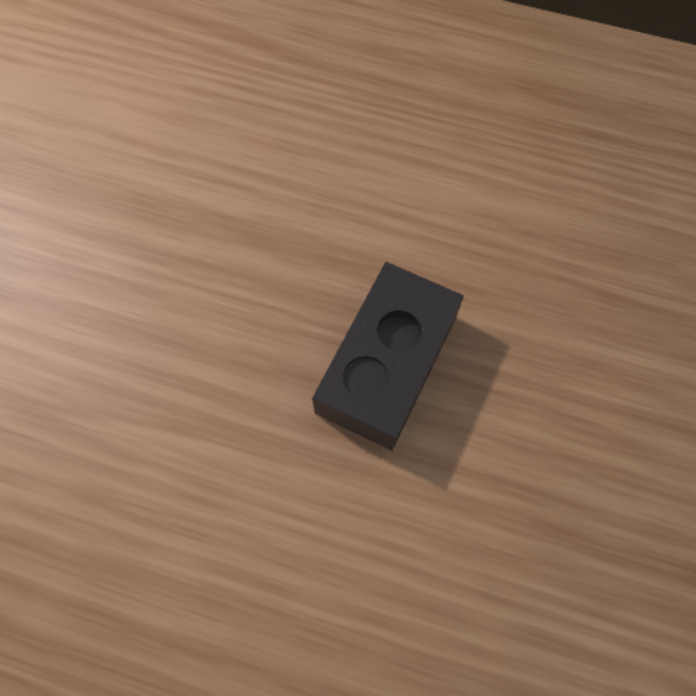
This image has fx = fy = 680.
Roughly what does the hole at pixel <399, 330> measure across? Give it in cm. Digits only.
2.5

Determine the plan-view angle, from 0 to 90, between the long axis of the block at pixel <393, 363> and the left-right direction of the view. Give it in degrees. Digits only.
64

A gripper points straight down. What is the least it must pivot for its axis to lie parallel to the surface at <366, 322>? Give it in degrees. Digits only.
90

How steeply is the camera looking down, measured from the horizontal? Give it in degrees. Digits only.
69

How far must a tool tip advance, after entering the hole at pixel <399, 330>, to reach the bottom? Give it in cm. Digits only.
0.9

